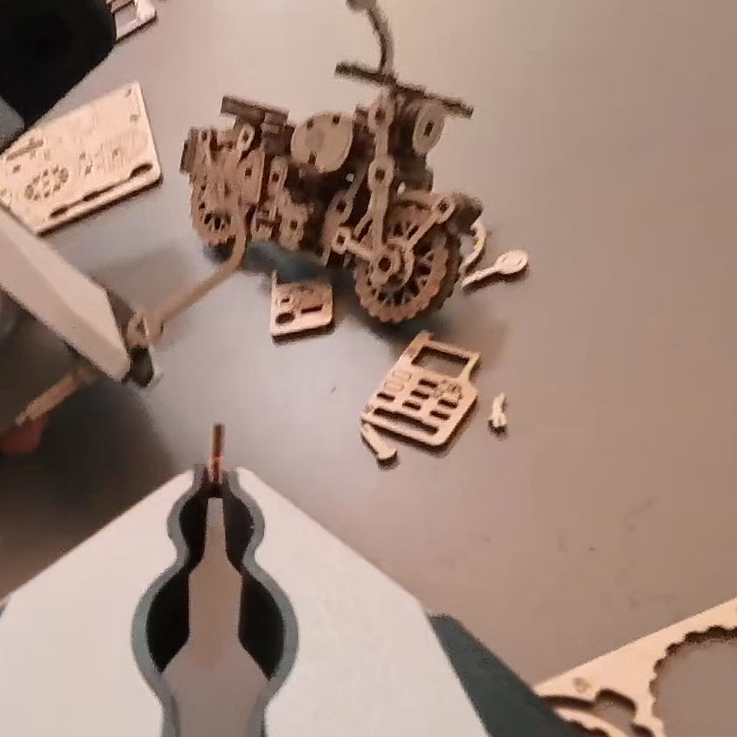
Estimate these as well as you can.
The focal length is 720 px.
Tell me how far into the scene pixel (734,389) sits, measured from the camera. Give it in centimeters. That's 21.5 centimeters.
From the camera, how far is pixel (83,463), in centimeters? Somewhere near 23.7 centimeters.
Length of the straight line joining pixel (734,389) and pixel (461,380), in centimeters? roughly 6.8 centimeters
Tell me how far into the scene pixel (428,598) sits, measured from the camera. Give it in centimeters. That's 18.5 centimeters.
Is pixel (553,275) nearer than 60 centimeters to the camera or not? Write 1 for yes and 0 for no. 1
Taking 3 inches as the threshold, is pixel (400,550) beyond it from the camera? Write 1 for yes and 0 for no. 1
